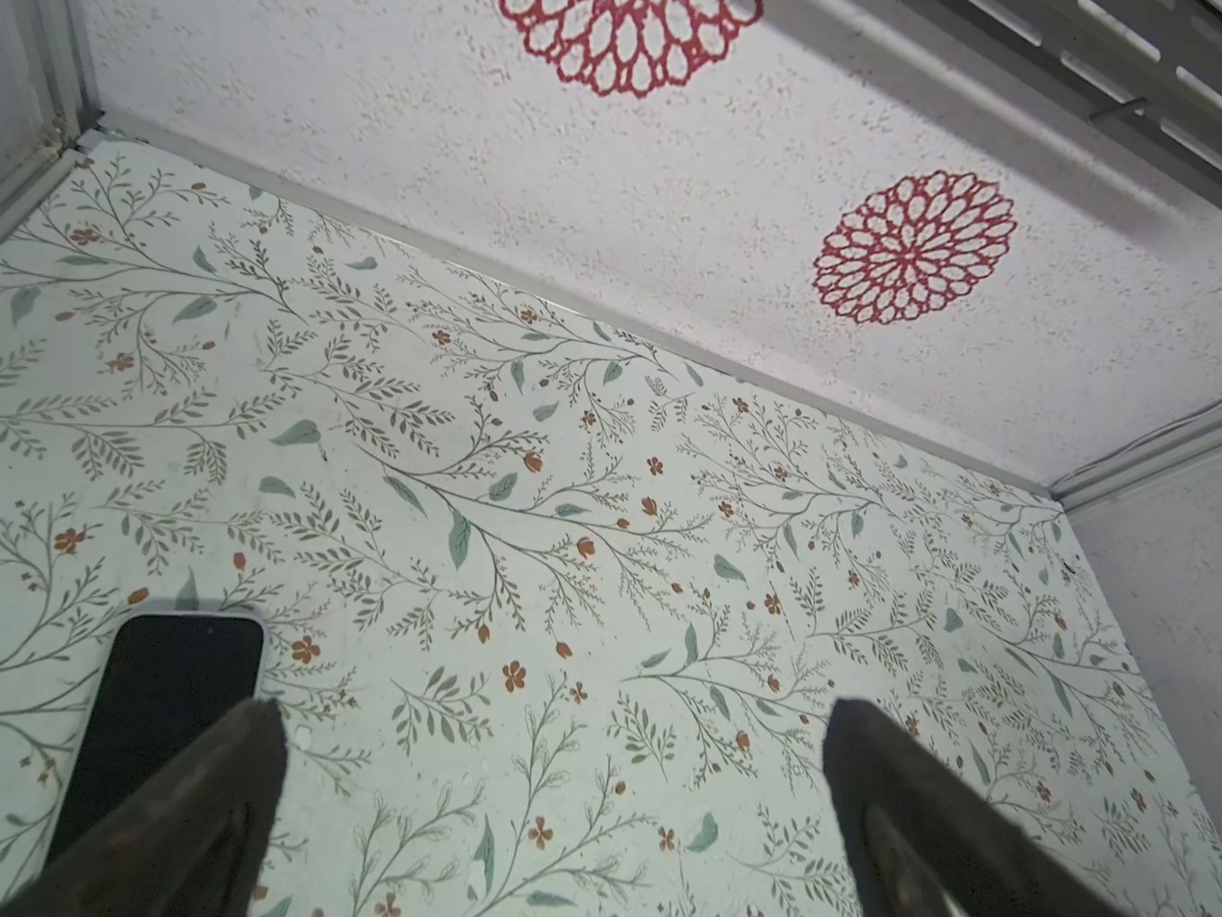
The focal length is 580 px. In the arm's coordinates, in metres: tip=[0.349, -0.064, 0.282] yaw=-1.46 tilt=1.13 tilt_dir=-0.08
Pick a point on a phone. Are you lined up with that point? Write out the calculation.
Phone: pixel (184, 662)
Spot straight below the gripper: (342, 823)
Offset right in the picture ≈ -0.094 m
Offset up in the picture ≈ 0.064 m
Picture right, in the arm's axes = (cos(yaw), sin(yaw)) = (cos(-1.46), sin(-1.46)) = (0.111, -0.994)
Picture up, in the arm's axes = (-sin(yaw), cos(yaw)) = (0.994, 0.111)
Move = offset right × picture right + offset up × picture up = -0.094 × (0.111, -0.994) + 0.064 × (0.994, 0.111) = (0.053, 0.101) m
New position = tip + move = (0.349, -0.064) + (0.053, 0.101) = (0.402, 0.037) m
Length of the move = √(0.053² + 0.101²) = 0.114 m
Lined up (within 0.02 m)? 0.114 ≥ 0.02, so no
